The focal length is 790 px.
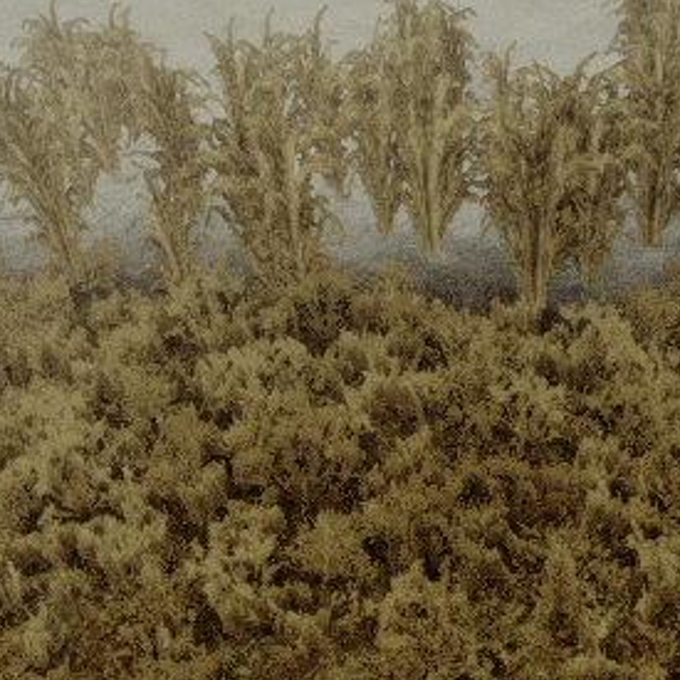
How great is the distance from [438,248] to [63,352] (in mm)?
3477

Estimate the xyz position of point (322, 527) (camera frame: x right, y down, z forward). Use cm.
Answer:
(-10, 105, 476)

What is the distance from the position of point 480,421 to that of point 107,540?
2465 mm

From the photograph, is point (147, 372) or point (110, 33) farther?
point (110, 33)

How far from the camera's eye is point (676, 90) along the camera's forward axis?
6.00 metres

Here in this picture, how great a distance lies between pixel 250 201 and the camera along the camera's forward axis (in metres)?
6.40

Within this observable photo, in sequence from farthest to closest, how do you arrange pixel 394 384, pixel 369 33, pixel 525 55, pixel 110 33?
pixel 369 33, pixel 525 55, pixel 110 33, pixel 394 384

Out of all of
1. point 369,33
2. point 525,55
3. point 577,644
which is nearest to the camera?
point 577,644

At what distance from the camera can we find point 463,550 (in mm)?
4540

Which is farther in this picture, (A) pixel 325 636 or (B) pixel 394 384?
(B) pixel 394 384

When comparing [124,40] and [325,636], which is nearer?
[325,636]

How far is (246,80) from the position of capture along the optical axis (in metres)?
7.92

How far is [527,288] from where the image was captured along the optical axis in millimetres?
6658

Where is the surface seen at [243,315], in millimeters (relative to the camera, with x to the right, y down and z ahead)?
(-814, -250, 6714)

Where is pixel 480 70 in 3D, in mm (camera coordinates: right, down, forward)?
(2043, -3938, 11024)

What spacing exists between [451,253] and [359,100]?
1.72 m

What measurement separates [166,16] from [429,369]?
40.3 ft

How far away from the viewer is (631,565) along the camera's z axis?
4826 mm

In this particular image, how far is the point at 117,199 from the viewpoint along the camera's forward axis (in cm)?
933

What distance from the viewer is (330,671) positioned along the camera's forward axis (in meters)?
4.47

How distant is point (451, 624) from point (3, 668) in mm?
2477

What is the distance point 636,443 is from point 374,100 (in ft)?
12.1

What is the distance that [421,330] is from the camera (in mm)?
6293
